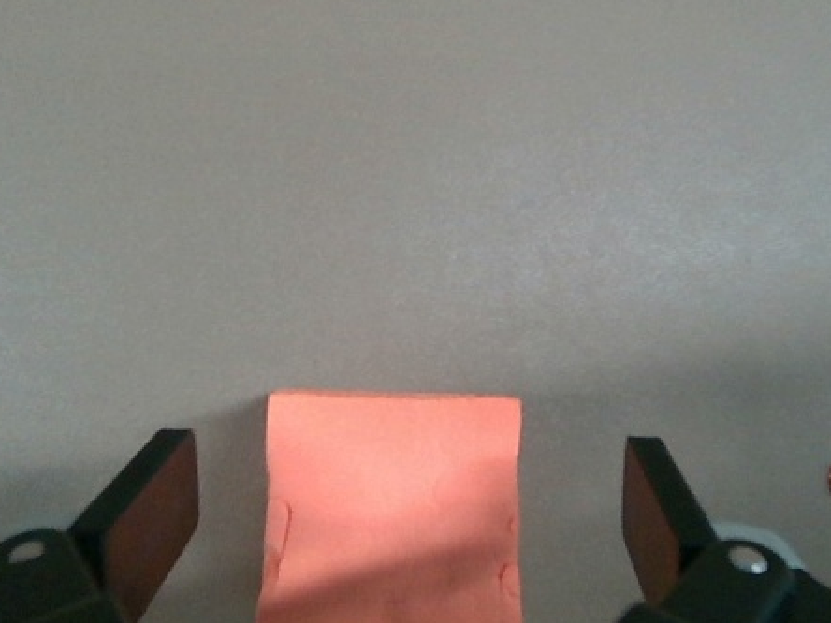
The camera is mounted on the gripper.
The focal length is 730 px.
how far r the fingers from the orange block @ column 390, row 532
0.012 meters
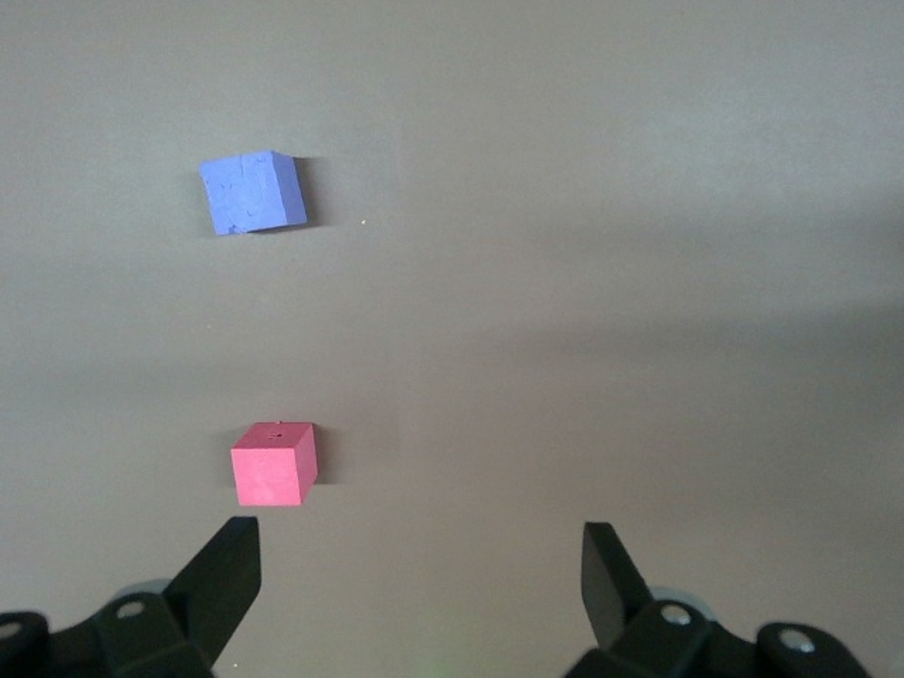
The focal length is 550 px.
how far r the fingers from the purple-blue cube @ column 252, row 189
0.370 meters
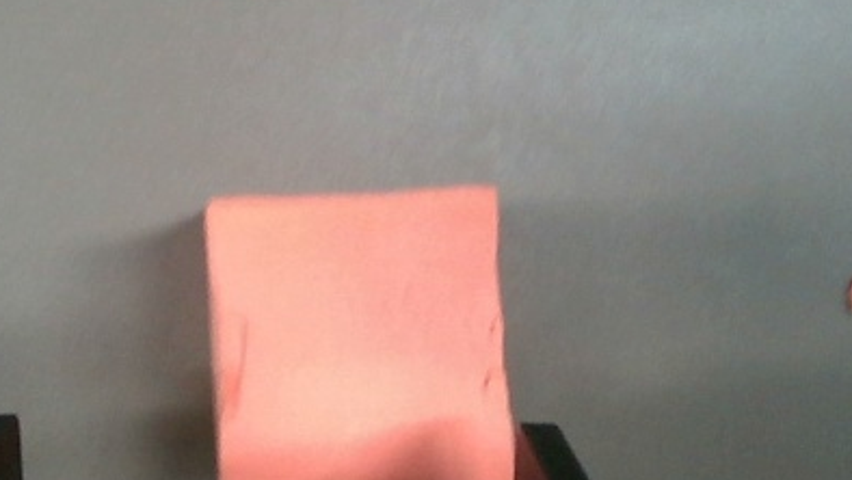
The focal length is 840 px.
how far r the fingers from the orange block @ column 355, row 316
0.034 meters
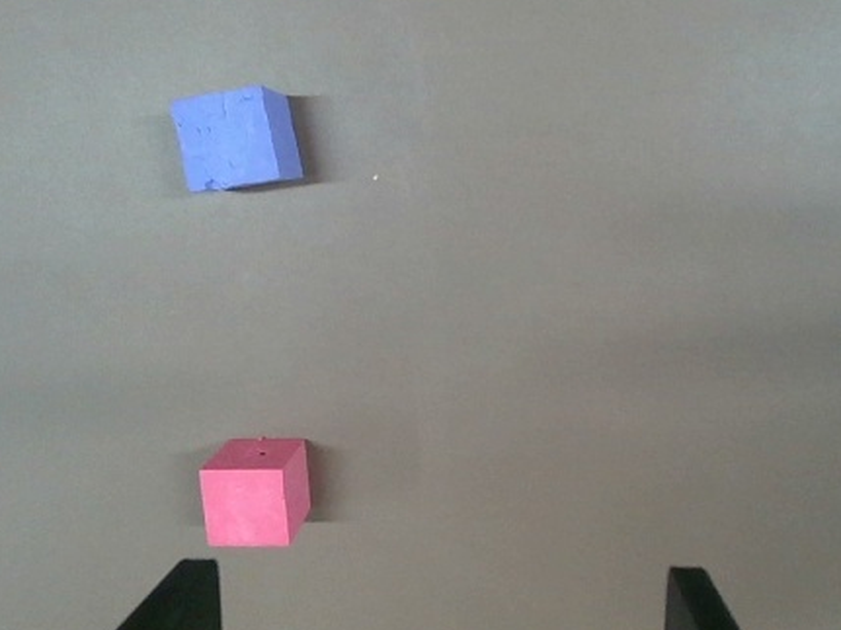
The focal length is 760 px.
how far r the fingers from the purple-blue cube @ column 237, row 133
0.399 meters
